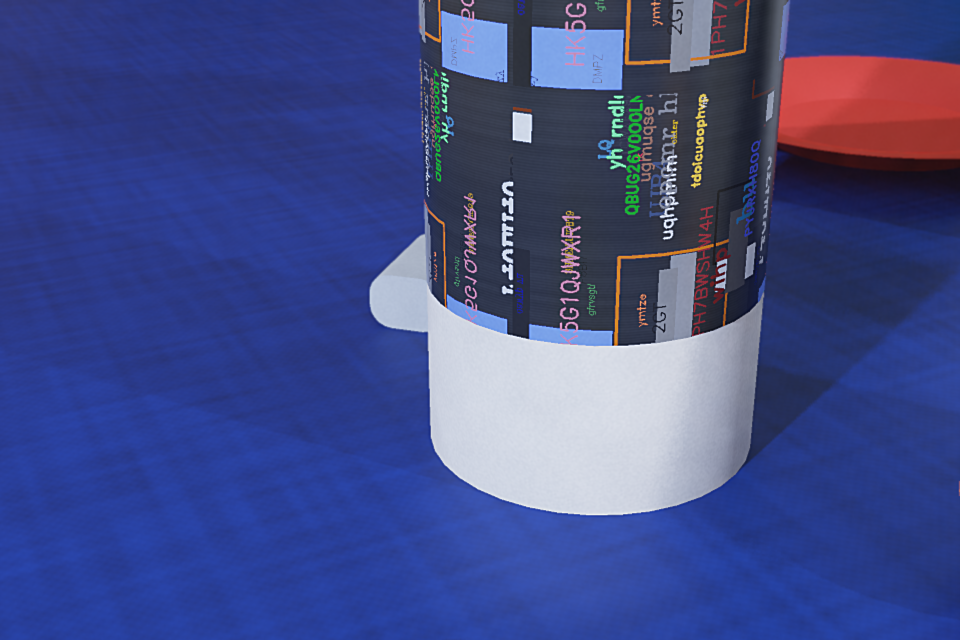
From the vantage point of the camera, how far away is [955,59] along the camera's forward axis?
0.654m

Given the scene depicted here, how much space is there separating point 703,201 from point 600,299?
2.8cm

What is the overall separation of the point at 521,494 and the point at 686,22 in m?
0.106

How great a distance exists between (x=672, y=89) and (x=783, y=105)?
0.335 meters

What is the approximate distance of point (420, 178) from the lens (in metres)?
0.489

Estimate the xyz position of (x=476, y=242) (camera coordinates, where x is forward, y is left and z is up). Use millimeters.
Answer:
(266, 1, 16)

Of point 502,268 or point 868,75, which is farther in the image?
point 868,75

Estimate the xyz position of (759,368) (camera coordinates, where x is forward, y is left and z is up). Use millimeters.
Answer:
(343, -73, -13)

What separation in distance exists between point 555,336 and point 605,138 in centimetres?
4.3

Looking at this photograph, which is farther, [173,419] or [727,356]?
[173,419]

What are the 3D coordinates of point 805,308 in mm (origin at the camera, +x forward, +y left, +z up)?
(378, -94, 3)

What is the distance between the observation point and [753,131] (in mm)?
258

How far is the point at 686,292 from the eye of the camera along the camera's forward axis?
10.33 inches

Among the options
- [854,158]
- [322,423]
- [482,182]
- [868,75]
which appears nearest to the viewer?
[482,182]

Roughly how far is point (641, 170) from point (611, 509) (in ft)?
0.248

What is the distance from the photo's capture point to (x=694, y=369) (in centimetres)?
27.1

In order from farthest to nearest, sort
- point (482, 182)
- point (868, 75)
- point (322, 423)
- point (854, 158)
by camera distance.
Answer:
point (868, 75), point (854, 158), point (322, 423), point (482, 182)

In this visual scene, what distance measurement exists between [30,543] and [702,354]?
145 millimetres

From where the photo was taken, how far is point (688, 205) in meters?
0.254

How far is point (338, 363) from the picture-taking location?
34.8 cm

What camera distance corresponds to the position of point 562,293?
10.24 inches

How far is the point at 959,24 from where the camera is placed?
0.729 meters
